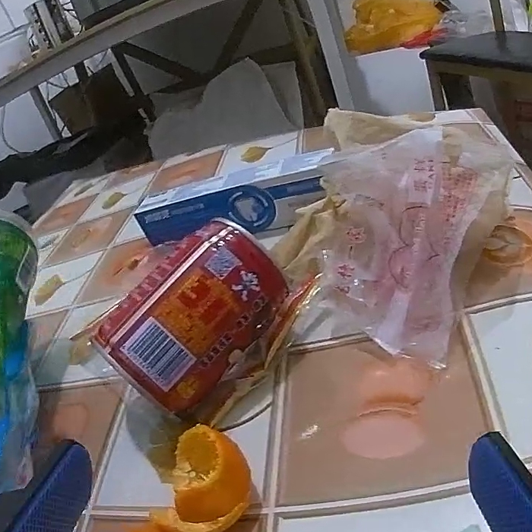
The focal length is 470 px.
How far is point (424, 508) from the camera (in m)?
0.167
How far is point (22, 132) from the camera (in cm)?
154.9
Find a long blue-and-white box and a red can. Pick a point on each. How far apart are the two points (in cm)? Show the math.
Long blue-and-white box: pixel (228, 203), depth ≈ 36.4 cm
Red can: pixel (199, 316), depth ≈ 21.0 cm
Gap in the image plane ≈ 8.9 cm
Depth gap = 36.4 - 21.0 = 15.4 cm
Straight-line distance = √(gap in the image plane² + depth gap²) = √(8.9² + 15.4²) = 17.8 cm
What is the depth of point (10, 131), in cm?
150.5
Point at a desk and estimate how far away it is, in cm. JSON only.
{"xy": [434, 419], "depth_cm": 19.6}
